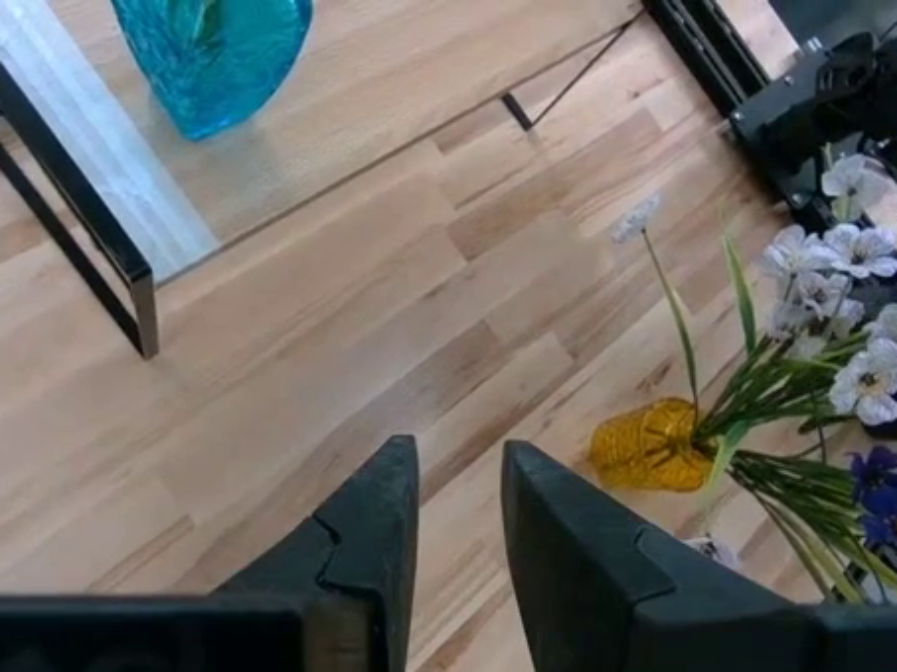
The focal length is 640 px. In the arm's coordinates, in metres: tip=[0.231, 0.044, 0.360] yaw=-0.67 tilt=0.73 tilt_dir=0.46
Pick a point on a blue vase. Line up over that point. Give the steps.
Blue vase: pixel (214, 48)
Going straight down, the gripper lands at: (237, 534)
Offset right in the image ≈ -0.048 m
Offset up in the image ≈ 0.196 m
Image right, in the arm's axes = (cos(yaw), sin(yaw)) = (cos(-0.67), sin(-0.67)) = (0.784, -0.621)
Image up, in the arm's axes = (-sin(yaw), cos(yaw)) = (0.621, 0.784)
Move = offset right · image right + offset up · image up = -0.048 · (0.784, -0.621) + 0.196 · (0.621, 0.784) = (0.084, 0.183) m
New position = tip + move = (0.231, 0.044) + (0.084, 0.183) = (0.315, 0.227) m
Distance to move = √(0.084² + 0.183²) = 0.201 m
Lined up before moving (within 0.02 m)? 0.201 ≥ 0.02, so no
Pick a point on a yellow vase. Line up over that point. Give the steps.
Yellow vase: pixel (645, 455)
Going straight down, the gripper lands at: (237, 534)
Offset right in the image ≈ 0.300 m
Offset up in the image ≈ 0.059 m
Image right, in the arm's axes = (cos(yaw), sin(yaw)) = (cos(-0.67), sin(-0.67)) = (0.784, -0.621)
Image up, in the arm's axes = (-sin(yaw), cos(yaw)) = (0.621, 0.784)
Move = offset right · image right + offset up · image up = 0.300 · (0.784, -0.621) + 0.059 · (0.621, 0.784) = (0.272, -0.140) m
New position = tip + move = (0.231, 0.044) + (0.272, -0.140) = (0.503, -0.096) m
Distance to move = √(0.272² + (-0.140)²) = 0.306 m
Lined up before moving (within 0.02 m)? 0.306 ≥ 0.02, so no
